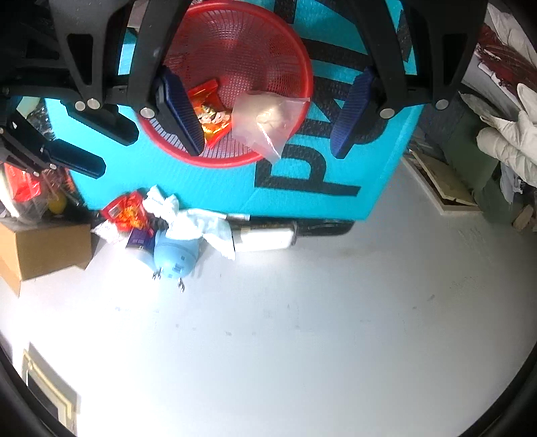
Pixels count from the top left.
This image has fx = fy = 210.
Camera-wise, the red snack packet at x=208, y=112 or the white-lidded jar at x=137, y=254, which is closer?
the red snack packet

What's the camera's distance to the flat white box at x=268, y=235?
about 38.5 centimetres

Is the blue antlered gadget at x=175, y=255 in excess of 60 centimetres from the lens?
no

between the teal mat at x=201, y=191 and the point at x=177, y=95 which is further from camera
the teal mat at x=201, y=191

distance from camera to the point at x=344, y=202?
about 35.5 centimetres

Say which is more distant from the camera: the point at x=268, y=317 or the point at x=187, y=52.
the point at x=268, y=317

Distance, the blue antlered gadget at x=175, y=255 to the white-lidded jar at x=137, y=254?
about 8.4 centimetres

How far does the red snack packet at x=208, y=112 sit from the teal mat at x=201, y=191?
about 14.8 centimetres

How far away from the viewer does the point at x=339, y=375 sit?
about 25.5 centimetres

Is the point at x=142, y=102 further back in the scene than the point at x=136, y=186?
no

